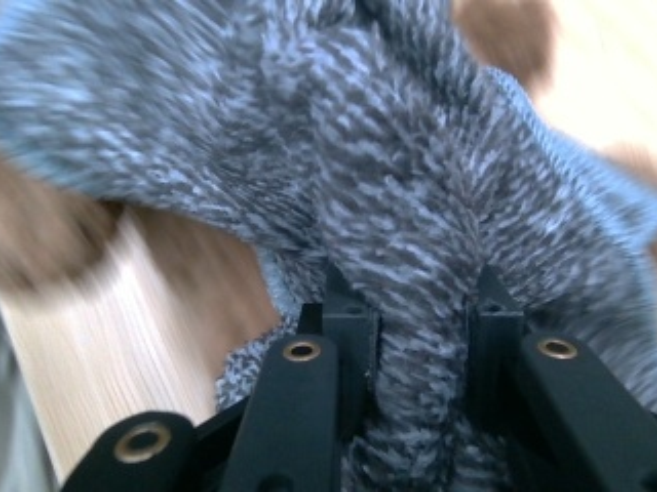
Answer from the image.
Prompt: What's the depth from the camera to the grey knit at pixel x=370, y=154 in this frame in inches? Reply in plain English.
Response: That's 3.3 in.

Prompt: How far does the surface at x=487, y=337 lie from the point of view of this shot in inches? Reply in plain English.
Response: 2.9 in.

